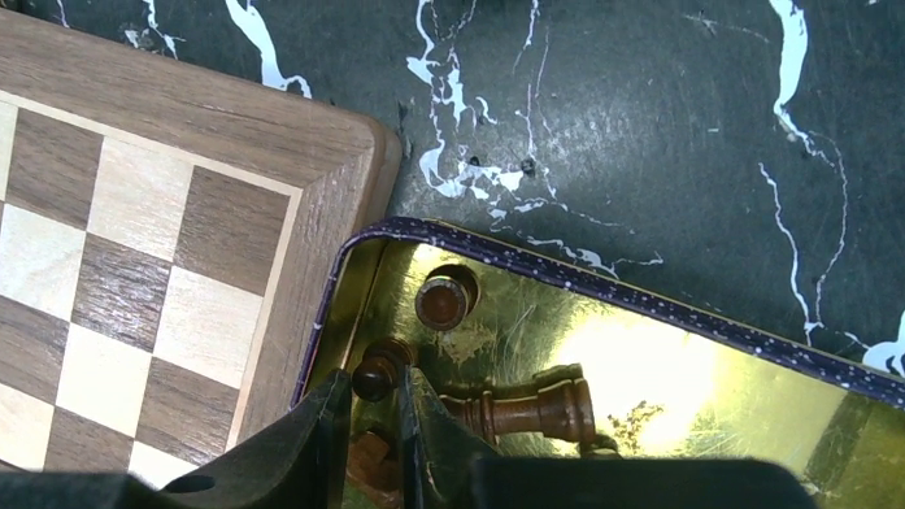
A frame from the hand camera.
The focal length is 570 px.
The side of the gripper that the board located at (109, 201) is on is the left.
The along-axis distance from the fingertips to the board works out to 53 mm.
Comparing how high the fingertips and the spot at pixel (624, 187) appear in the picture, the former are lower.
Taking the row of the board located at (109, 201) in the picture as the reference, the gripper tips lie below it.
